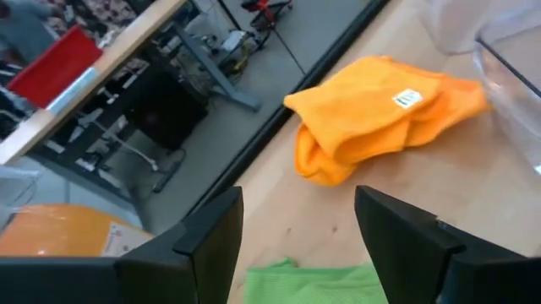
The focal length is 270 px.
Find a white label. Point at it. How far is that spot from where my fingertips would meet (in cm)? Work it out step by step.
Where the fingertips would meet: pixel (298, 202), depth ≈ 11.0 cm
White label: pixel (408, 97), depth ≈ 29.9 cm
Ahead = object depth - fingertip depth = 29.9 - 11.0 = 18.9 cm
Right of the fingertips ≈ 13.9 cm
Down from the fingertips ≈ -8.2 cm
Total distance = √(ahead² + right² + down²) = √(18.9² + 13.9² + (-8.2)²) = 24.9 cm
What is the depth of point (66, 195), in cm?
278.6
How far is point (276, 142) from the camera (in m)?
0.432
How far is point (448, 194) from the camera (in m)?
0.257
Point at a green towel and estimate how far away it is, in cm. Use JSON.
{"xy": [281, 284], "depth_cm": 24.7}
